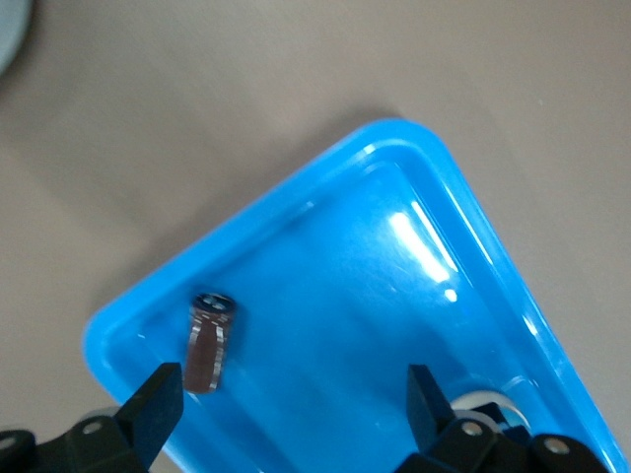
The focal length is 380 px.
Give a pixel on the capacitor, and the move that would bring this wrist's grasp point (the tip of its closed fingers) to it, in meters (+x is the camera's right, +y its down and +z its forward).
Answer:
(209, 340), offset (-0.059, 0.002, 0.080)

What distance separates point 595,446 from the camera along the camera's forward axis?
0.26 meters

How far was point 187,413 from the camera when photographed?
0.913ft

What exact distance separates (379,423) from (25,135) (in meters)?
0.31

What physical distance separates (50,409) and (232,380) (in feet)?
0.47

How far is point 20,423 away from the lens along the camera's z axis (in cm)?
29.0

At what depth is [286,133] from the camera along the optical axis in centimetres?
24.0

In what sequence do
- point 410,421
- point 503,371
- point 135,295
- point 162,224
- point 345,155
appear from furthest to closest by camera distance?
point 503,371 > point 162,224 > point 135,295 > point 345,155 > point 410,421

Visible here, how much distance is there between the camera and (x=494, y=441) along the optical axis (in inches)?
3.93

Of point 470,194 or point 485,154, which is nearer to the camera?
point 470,194

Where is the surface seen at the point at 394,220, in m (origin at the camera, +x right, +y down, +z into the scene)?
(0.050, -0.013, 0.251)

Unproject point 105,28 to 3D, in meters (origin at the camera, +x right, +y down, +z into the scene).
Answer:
(-0.126, -0.126, 0.224)

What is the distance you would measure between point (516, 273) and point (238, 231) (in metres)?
0.17

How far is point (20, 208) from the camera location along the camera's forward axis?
0.820ft

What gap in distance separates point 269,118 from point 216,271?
106 mm

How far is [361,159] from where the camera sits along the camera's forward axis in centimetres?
21.5

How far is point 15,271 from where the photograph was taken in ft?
0.85
